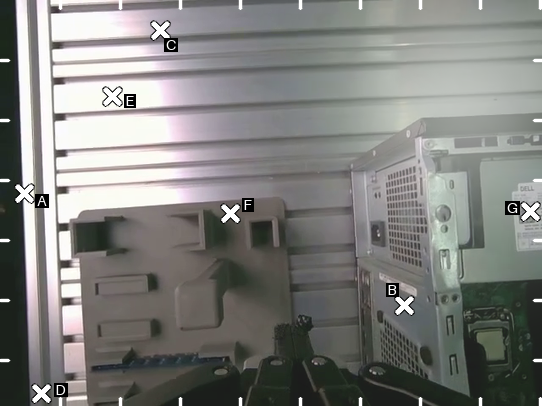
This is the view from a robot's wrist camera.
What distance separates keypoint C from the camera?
about 36.6 cm

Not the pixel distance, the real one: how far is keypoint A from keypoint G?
about 45.3 cm

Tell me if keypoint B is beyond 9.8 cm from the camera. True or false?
true

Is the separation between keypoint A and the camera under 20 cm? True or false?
false

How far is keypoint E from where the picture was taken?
about 36.3 cm

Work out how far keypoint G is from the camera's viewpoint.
about 20.8 cm

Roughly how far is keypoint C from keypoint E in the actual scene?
about 8.9 cm

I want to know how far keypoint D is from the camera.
about 35.0 cm

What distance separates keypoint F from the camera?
about 35.5 cm

